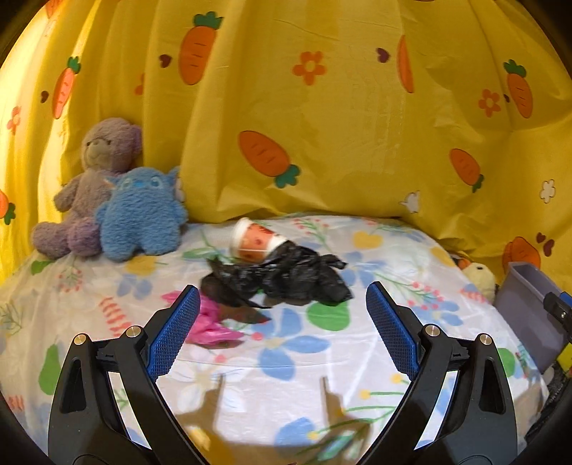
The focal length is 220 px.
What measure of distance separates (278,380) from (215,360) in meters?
0.071

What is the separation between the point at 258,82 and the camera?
38.9 centimetres

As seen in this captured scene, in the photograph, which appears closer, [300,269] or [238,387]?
[238,387]

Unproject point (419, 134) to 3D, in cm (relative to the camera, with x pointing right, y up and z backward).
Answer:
(30.5, 21.0, -38.6)

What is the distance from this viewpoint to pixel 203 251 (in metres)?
0.380

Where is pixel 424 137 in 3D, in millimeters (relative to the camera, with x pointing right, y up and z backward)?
(343, 218, -413)

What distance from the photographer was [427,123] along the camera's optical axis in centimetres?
41.1

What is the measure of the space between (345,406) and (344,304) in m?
0.153

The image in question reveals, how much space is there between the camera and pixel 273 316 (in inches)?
10.49

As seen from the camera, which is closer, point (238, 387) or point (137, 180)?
point (238, 387)

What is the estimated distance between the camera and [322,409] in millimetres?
151

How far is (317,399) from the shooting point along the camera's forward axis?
161mm

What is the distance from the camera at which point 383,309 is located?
8.9cm

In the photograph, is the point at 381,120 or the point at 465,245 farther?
the point at 465,245

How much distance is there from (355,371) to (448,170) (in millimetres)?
559

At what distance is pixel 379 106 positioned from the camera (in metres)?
0.337

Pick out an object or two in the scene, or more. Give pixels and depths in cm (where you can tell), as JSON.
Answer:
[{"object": "yellow carrot-print curtain", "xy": [322, 107], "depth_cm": 39.7}, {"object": "blue plush toy", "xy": [142, 215], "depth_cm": 34.0}, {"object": "purple teddy bear", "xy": [93, 178]}, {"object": "bin", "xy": [529, 307]}, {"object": "yellow plush", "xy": [480, 279]}, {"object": "crumpled black plastic bag", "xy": [286, 277], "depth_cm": 28.0}]

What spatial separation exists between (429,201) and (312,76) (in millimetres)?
409
